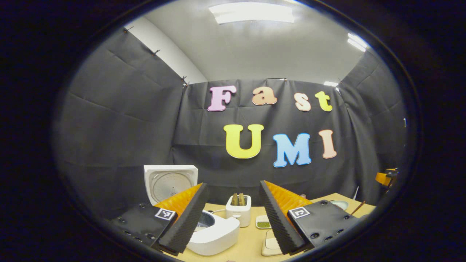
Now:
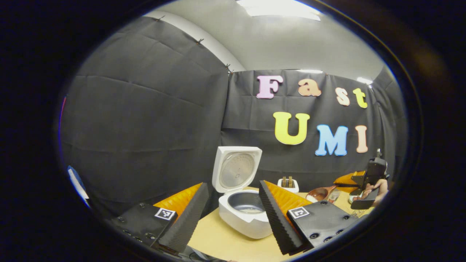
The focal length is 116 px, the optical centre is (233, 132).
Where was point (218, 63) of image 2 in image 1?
[173, 75]
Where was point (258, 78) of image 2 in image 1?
[211, 89]
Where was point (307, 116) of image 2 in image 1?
[261, 127]
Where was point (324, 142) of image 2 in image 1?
[282, 153]
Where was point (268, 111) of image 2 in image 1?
[219, 125]
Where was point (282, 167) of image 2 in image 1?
[239, 182]
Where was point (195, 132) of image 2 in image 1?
[143, 149]
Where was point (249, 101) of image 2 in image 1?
[199, 115]
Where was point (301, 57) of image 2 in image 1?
[264, 66]
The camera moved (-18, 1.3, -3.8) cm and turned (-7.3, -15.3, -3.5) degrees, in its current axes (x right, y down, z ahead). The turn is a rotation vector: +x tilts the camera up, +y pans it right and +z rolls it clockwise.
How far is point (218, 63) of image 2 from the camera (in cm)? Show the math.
In image 1: (173, 75)
Lens distortion: too large to triangulate
Estimated depth ~ 114.1 cm
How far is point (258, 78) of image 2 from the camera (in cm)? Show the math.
In image 1: (211, 89)
Lens distortion: too large to triangulate
Estimated depth ~ 119.4 cm
